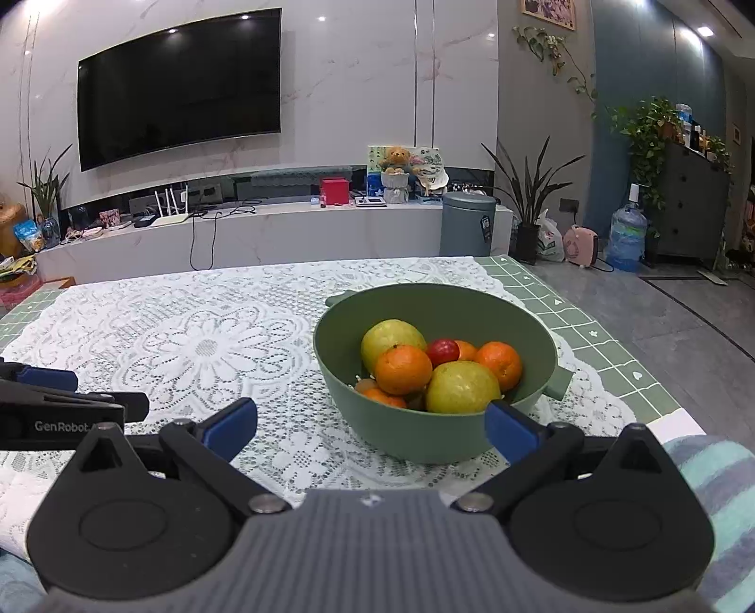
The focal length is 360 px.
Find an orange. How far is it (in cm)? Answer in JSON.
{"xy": [405, 367], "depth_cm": 27.1}
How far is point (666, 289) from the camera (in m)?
1.660
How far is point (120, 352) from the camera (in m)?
0.385
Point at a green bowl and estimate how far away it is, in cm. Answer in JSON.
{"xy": [444, 311], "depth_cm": 36.9}
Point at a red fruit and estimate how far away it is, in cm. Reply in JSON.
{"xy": [441, 352], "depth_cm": 31.1}
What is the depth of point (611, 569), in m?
0.033
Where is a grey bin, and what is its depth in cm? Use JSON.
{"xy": [467, 213], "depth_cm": 147.9}
